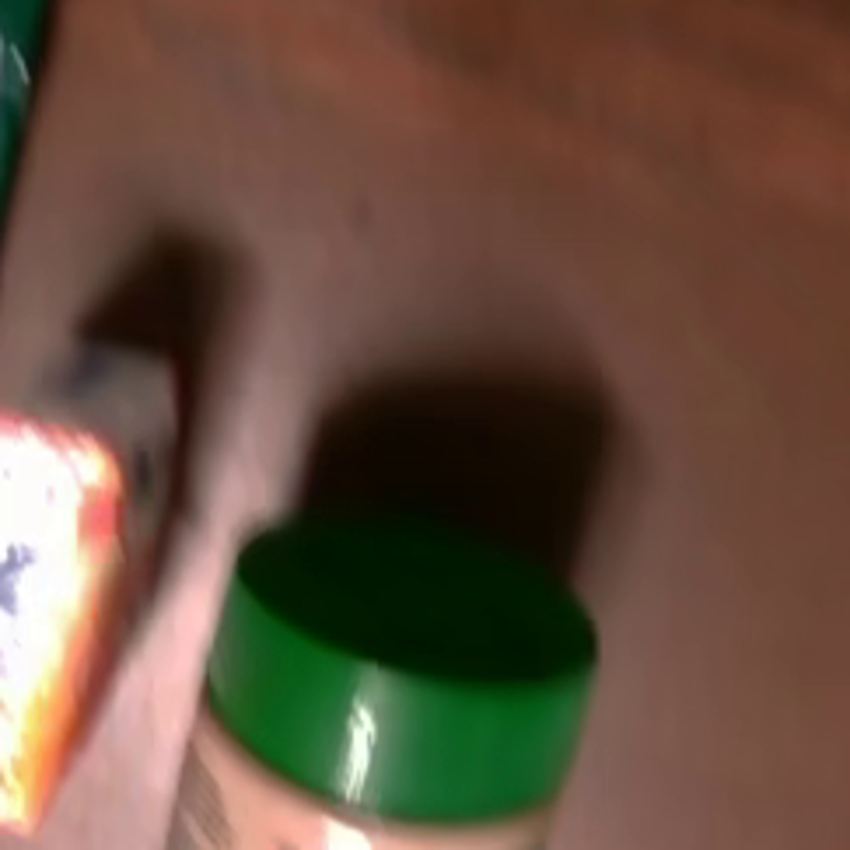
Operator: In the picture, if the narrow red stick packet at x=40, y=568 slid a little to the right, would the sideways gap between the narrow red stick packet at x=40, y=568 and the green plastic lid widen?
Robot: no
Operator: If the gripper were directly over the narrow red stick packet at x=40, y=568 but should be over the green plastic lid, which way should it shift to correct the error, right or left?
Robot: right
